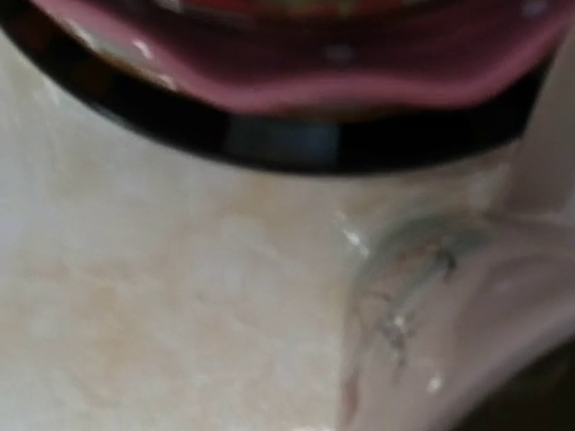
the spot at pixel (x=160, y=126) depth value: 0.164 meters
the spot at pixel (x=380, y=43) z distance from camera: 0.140 meters
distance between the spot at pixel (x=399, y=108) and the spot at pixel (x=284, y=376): 0.099 meters
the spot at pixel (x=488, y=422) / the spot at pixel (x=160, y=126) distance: 0.104 meters
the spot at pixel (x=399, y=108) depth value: 0.158 meters
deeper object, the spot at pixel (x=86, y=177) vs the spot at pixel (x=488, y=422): the spot at pixel (x=86, y=177)
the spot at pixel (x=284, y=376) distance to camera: 0.216 meters
